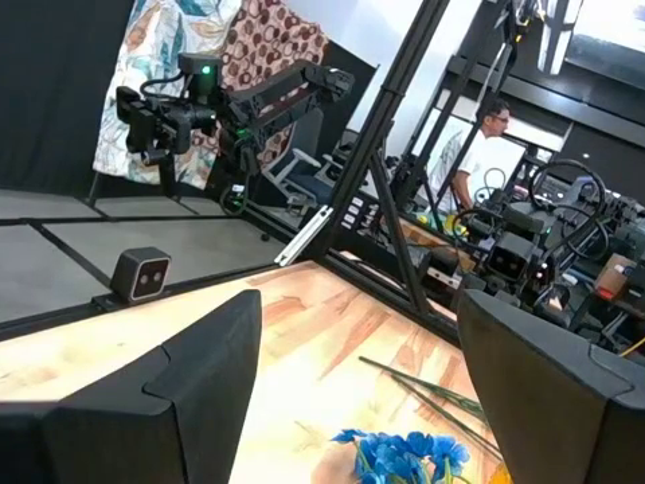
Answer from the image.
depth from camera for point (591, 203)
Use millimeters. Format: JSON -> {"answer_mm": 712}
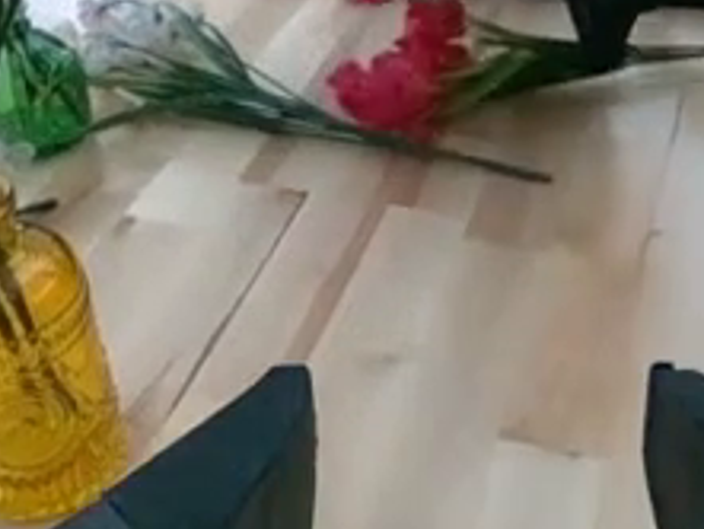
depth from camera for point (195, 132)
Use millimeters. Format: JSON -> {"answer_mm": 605}
